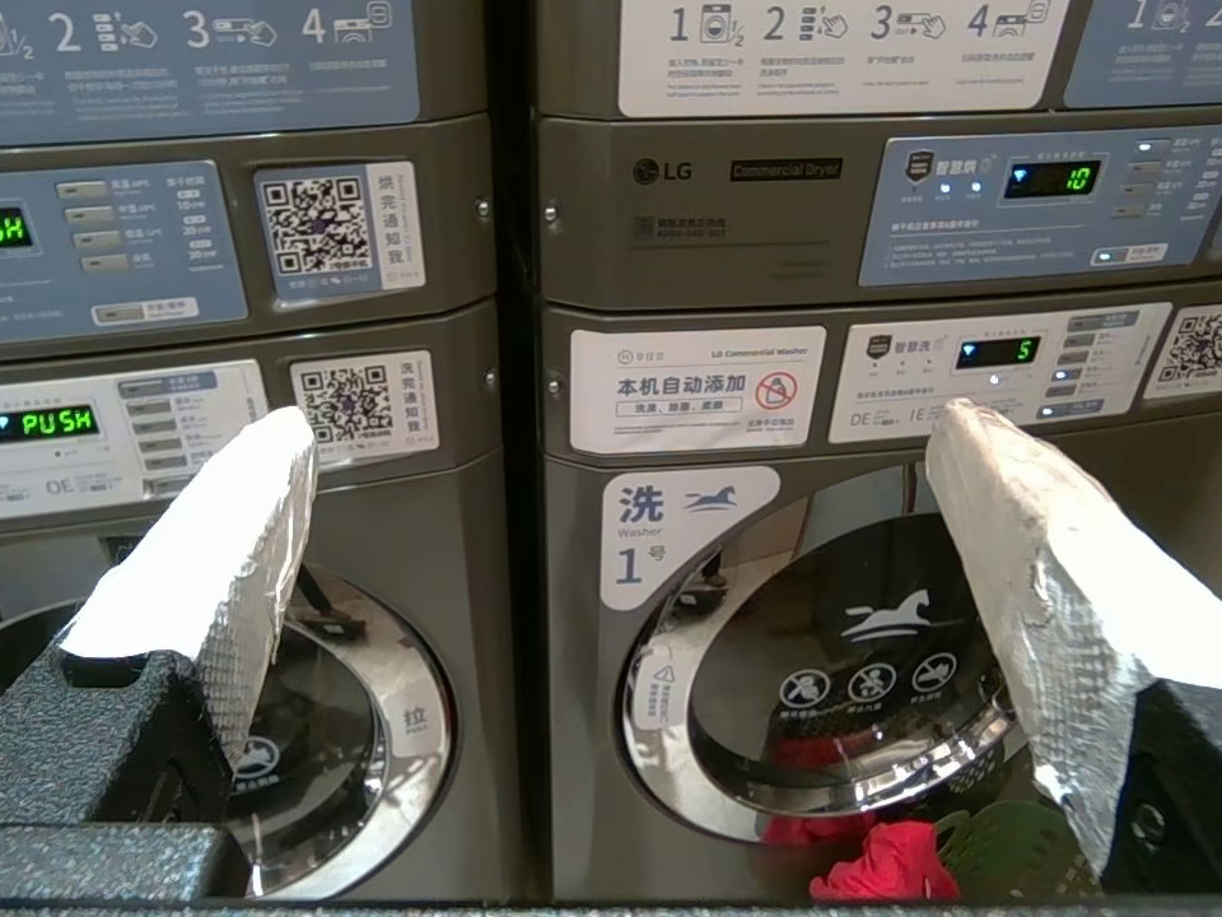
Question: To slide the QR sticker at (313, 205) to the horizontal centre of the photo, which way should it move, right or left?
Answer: right

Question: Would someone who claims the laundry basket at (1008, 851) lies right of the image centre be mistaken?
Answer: no

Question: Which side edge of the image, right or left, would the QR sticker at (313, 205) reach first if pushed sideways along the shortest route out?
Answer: left

